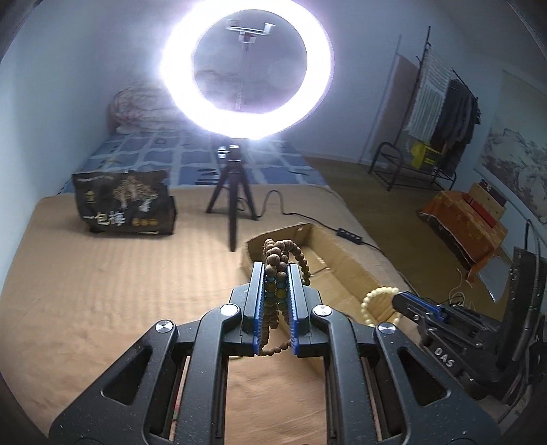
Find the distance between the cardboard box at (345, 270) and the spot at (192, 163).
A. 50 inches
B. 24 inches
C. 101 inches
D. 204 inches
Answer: B.
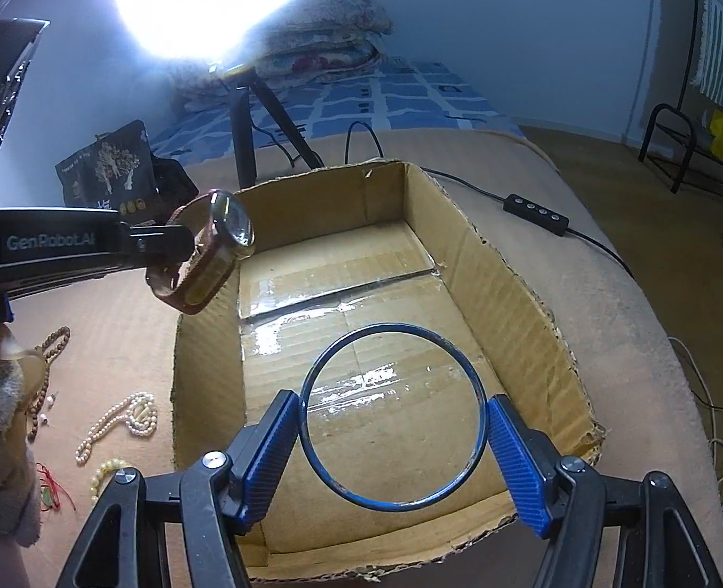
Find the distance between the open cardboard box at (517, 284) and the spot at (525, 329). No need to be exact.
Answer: 1 inch
